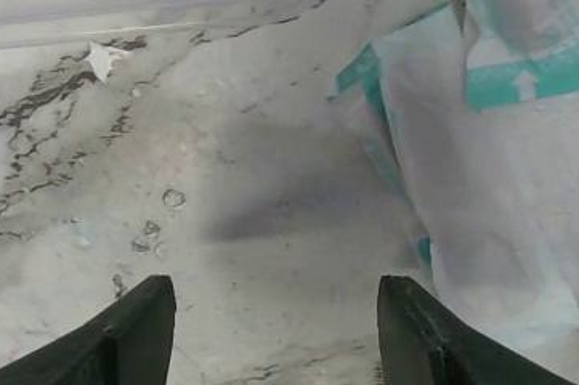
Measured at the fingertips, my distance to the teal-and-white sachet at x=555, y=36 is 8.0 cm.
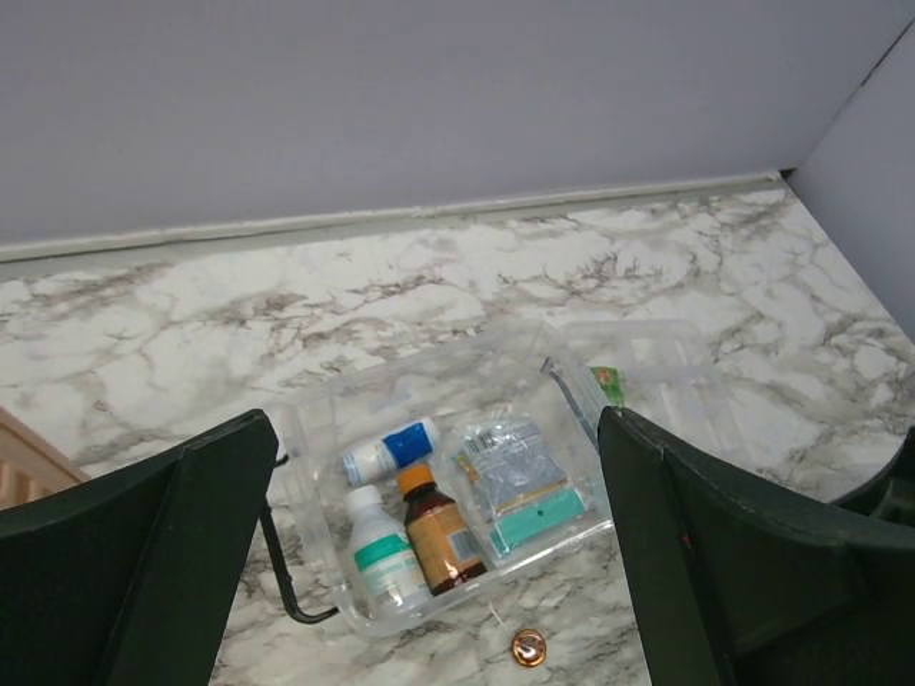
Measured at the fingertips, my distance to the amber bottle at x=443, y=542 is 28.9 cm.
